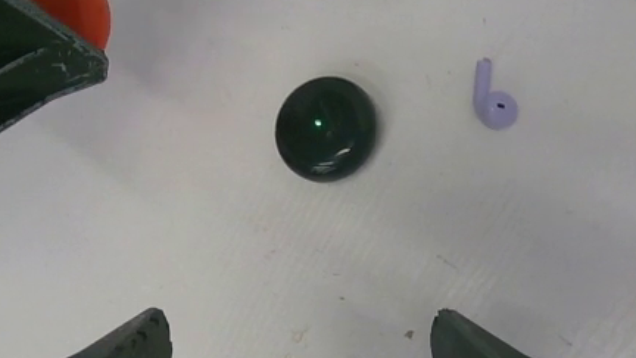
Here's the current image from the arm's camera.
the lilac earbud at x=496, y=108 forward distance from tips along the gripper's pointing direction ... 12.1 centimetres.
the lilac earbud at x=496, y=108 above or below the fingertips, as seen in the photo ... Above.
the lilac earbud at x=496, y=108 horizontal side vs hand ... Right.
